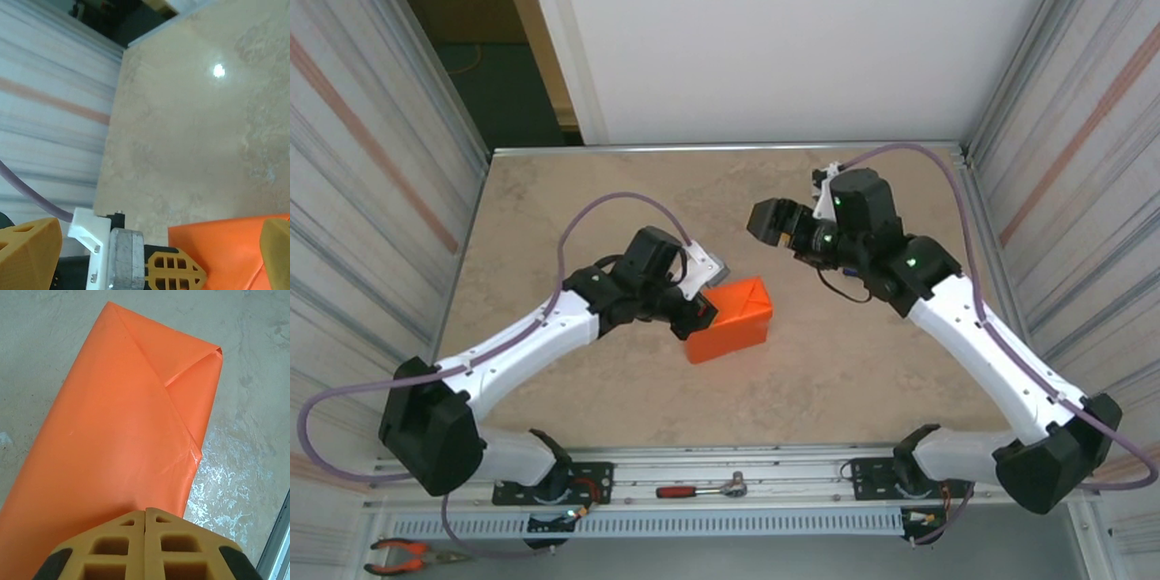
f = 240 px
In the wrist camera view, aligning the jaws with the parcel at (238,253) takes a move of 7.1 centimetres right and 11.4 centimetres down.
To be level with the parcel at (238,253), the gripper must still advance 8.0 centimetres.
